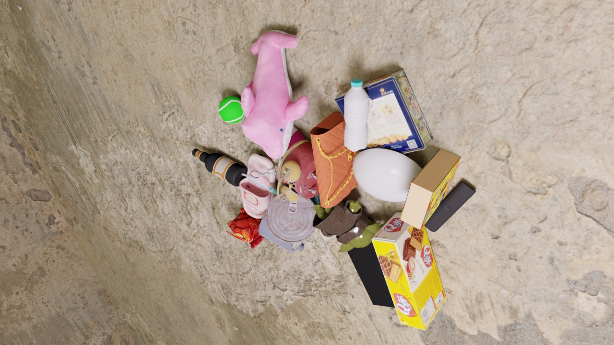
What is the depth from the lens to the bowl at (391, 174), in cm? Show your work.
Opposite edges: (354, 158), (409, 186)
Real span across the view ≈ 12.3 cm
Span in pixels = √((409 − 354)² + (186 − 158)²) = 62 px
Focal length ≈ 440 px
Distance = focal length × real span / span in pixels = 440 × 12.3 / 62 = 87.3 cm
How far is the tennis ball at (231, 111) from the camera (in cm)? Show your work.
Opposite edges: (231, 96), (231, 123)
Real span across the view ≈ 6.7 cm
Span in pixels = 123 − 96 = 27 px
Distance = focal length × real span / span in pixels = 440 × 6.7 / 27 = 109.2 cm
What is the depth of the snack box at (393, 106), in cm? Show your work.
Opposite edges: (377, 79), (406, 153)
Real span across the view ≈ 15.0 cm
Span in pixels = √((406 − 377)² + (153 − 79)²) = 79 px
Distance = focal length × real span / span in pixels = 440 × 15.0 / 79 = 83.5 cm
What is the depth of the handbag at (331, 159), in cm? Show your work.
Opposite edges: (328, 116), (340, 201)
Real span across the view ≈ 17.9 cm
Span in pixels = √((340 − 328)² + (201 − 116)²) = 86 px
Distance = focal length × real span / span in pixels = 440 × 17.9 / 86 = 91.6 cm
